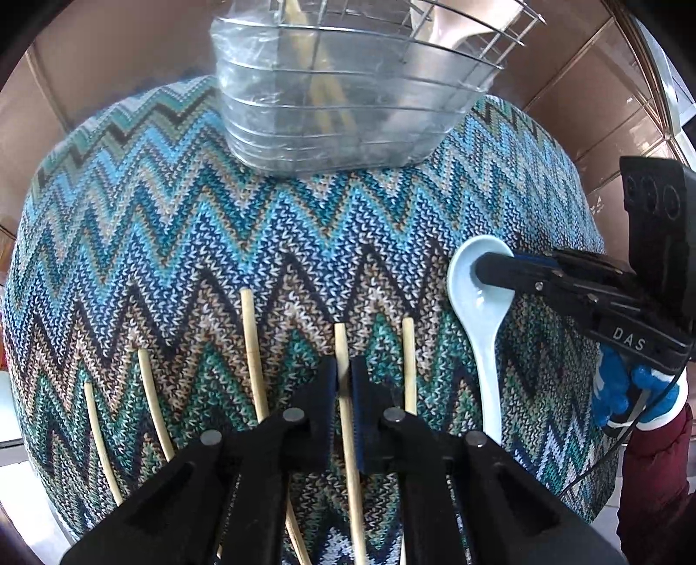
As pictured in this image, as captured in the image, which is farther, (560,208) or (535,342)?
(560,208)

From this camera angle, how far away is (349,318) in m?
0.126

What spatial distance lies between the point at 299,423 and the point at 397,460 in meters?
0.031

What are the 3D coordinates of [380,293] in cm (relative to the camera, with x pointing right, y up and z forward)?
(1.8, 0.0, 13.3)

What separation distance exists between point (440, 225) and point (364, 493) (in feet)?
0.515

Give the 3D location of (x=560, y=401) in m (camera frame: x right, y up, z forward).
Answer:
(0.172, -0.087, 0.147)

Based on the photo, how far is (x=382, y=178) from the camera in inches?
5.95

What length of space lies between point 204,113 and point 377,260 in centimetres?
15.9

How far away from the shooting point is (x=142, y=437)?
3.48 inches

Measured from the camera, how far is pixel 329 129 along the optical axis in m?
0.109

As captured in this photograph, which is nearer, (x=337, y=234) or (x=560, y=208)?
(x=337, y=234)

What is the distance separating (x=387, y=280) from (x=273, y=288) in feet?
0.187

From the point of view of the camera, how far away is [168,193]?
0.390 ft

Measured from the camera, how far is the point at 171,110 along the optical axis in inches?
5.18

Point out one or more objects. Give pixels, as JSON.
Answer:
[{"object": "bamboo chopstick", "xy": [347, 416]}]

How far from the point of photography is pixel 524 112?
0.254 metres

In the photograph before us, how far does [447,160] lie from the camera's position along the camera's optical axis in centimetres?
16.9
